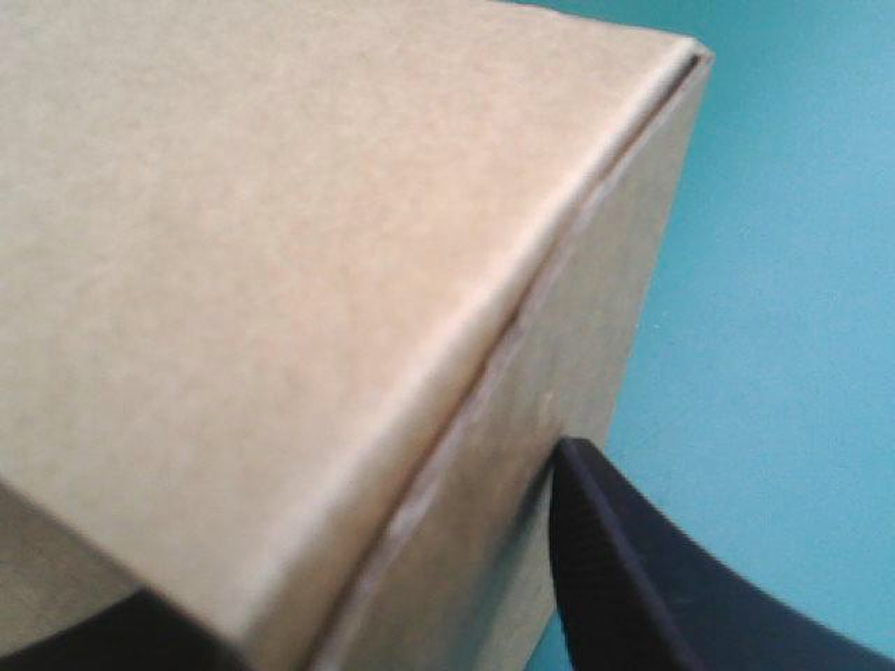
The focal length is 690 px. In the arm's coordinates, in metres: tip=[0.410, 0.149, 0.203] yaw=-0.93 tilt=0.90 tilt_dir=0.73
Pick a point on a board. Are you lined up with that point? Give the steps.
Board: at (281, 280)
Where the gripper would land if lowered vertically: (453, 484)
Offset right in the picture ≈ -0.013 m
Offset up in the picture ≈ 0.003 m
Picture right, in the arm's axes = (cos(yaw), sin(yaw)) = (cos(-0.93), sin(-0.93)) = (0.598, -0.802)
Picture up, in the arm's axes = (-sin(yaw), cos(yaw)) = (0.802, 0.598)
Move = offset right × picture right + offset up × picture up = -0.013 × (0.598, -0.802) + 0.003 × (0.802, 0.598) = (-0.005, 0.012) m
Goal = tip + move = (0.410, 0.149) + (-0.005, 0.012) = (0.405, 0.161) m
Length of the move = √((-0.005)² + 0.012²) = 0.013 m
Lined up (within 0.02 m)? 0.013 < 0.02, so yes
